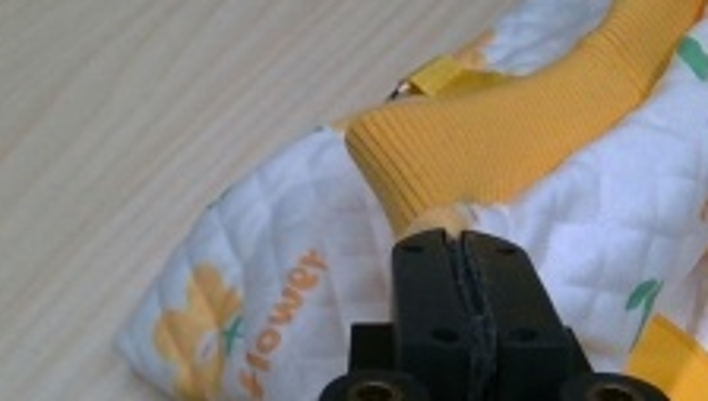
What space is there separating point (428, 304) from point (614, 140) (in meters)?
0.056

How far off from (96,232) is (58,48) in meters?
0.074

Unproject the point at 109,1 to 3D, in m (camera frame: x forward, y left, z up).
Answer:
(0.248, 0.084, 0.069)

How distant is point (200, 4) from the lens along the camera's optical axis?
0.248 m

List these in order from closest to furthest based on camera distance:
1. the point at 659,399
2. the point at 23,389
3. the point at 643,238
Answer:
the point at 659,399 < the point at 643,238 < the point at 23,389

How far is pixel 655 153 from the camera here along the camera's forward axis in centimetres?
11.6

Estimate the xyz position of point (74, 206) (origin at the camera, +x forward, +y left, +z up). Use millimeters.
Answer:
(200, 79, -2)

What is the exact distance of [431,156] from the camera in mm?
109

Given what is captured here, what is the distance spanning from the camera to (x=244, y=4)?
248 millimetres

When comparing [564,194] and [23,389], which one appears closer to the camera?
[564,194]

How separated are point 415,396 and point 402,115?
0.052m

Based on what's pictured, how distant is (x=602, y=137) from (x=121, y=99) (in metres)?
0.157

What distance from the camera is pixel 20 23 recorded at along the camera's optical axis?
24.1cm

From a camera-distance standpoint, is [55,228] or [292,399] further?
[55,228]

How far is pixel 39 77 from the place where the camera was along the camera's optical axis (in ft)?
0.745

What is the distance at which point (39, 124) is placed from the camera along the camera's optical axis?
0.216m

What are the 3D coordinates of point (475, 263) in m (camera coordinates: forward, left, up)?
(0.092, -0.017, -0.009)

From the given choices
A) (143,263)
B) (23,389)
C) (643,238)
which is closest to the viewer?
(643,238)

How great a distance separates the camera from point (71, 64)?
0.230 meters

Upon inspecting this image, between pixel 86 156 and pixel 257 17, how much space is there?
0.077 metres

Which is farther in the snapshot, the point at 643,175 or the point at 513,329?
the point at 643,175

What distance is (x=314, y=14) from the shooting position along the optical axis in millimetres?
246
